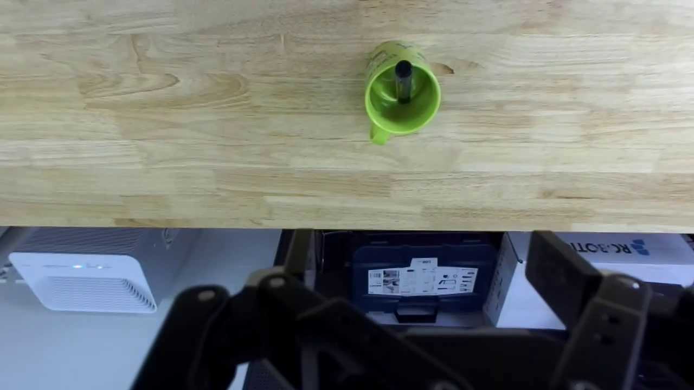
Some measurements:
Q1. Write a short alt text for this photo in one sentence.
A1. A green mug with a dark pen-like object inside sits on a wooden tabletop, with a black gripper and some boxes below.

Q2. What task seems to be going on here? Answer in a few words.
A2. Possibly putting a marker in a mug

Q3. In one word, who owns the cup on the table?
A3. Unknown

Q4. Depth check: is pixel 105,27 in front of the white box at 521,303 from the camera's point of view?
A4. yes

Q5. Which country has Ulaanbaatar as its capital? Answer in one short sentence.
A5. Ulaanbaatar is the capital of Mongolia.

